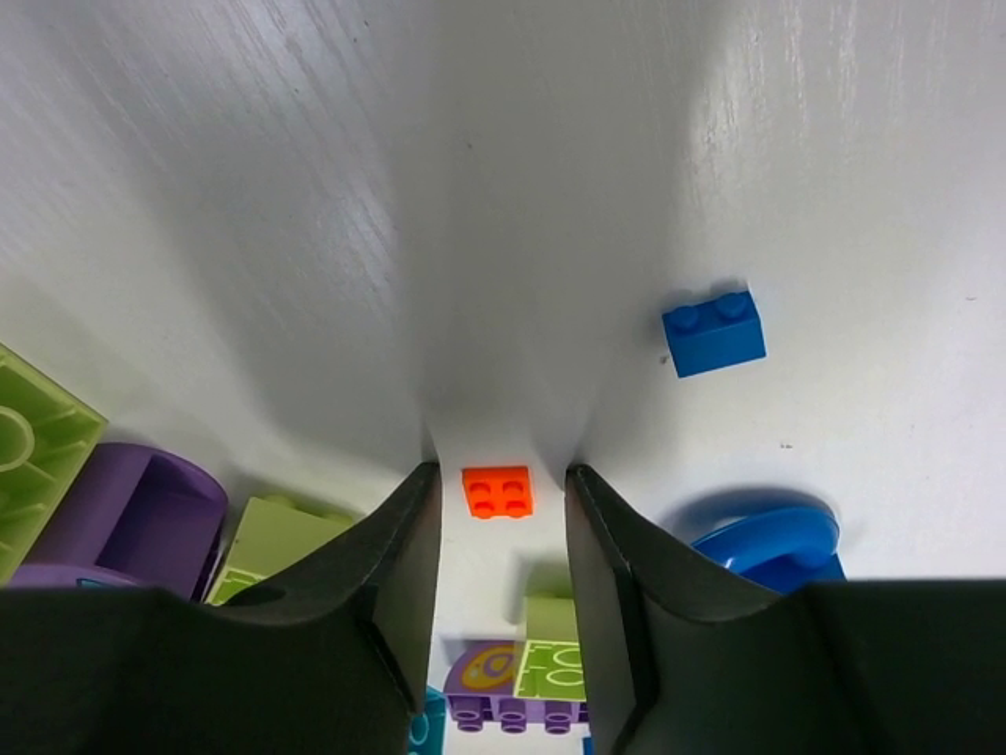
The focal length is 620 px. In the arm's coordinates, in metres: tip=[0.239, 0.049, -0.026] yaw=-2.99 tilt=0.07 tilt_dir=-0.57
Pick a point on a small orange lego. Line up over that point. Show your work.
Small orange lego: pixel (497, 491)
Spot straight below the gripper: (502, 475)
Gap right in the image ≈ -0.002 m
Gap up in the image ≈ -0.004 m
Image right, in the arm's axes = (cos(yaw), sin(yaw)) = (cos(-2.99), sin(-2.99)) = (-0.989, -0.151)
Image up, in the arm's axes = (-sin(yaw), cos(yaw)) = (0.151, -0.989)
Move = gap right × image right + gap up × image up = -0.002 × (-0.989, -0.151) + (-0.004) × (0.151, -0.989) = (0.001, 0.004) m
Target = tip + move = (0.239, 0.049) + (0.001, 0.004) = (0.240, 0.053) m
Length of the move = √(0.001² + 0.004²) = 0.004 m
Already lined up (within 0.02 m)? 0.004 < 0.02, so yes
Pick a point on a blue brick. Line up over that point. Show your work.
Blue brick: pixel (714, 334)
Spot straight below the gripper: (502, 475)
Gap right in the image ≈ 0.037 m
Gap up in the image ≈ 0.052 m
Image right, in the arm's axes = (cos(yaw), sin(yaw)) = (cos(-2.99), sin(-2.99)) = (-0.989, -0.151)
Image up, in the arm's axes = (-sin(yaw), cos(yaw)) = (0.151, -0.989)
Move = gap right × image right + gap up × image up = 0.037 × (-0.989, -0.151) + 0.052 × (0.151, -0.989) = (-0.029, -0.057) m
Target = tip + move = (0.239, 0.049) + (-0.029, -0.057) = (0.210, -0.008) m
Length of the move = √((-0.029)² + (-0.057)²) = 0.064 m
Already lined up (within 0.02 m)? 0.064 ≥ 0.02, so no
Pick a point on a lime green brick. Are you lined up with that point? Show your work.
Lime green brick: pixel (51, 431)
Spot straight below the gripper: (502, 475)
Gap right in the image ≈ -0.095 m
Gap up in the image ≈ 0.023 m
Image right, in the arm's axes = (cos(yaw), sin(yaw)) = (cos(-2.99), sin(-2.99)) = (-0.989, -0.151)
Image up, in the arm's axes = (-sin(yaw), cos(yaw)) = (0.151, -0.989)
Move = gap right × image right + gap up × image up = -0.095 × (-0.989, -0.151) + 0.023 × (0.151, -0.989) = (0.097, -0.008) m
Target = tip + move = (0.239, 0.049) + (0.097, -0.008) = (0.336, 0.041) m
Length of the move = √(0.097² + (-0.008)²) = 0.097 m
Lined up (within 0.02 m)? 0.097 ≥ 0.02, so no
